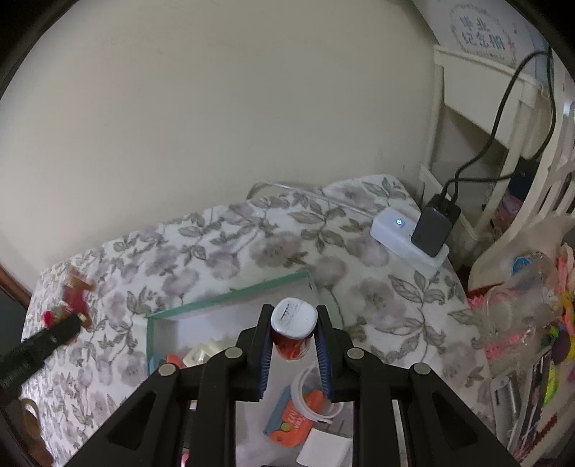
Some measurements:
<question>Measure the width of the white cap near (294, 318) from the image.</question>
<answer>2.0 centimetres</answer>
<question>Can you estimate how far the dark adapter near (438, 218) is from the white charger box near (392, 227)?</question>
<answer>8.1 centimetres</answer>
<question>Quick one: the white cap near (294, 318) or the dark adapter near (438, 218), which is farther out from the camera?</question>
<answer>The dark adapter</answer>
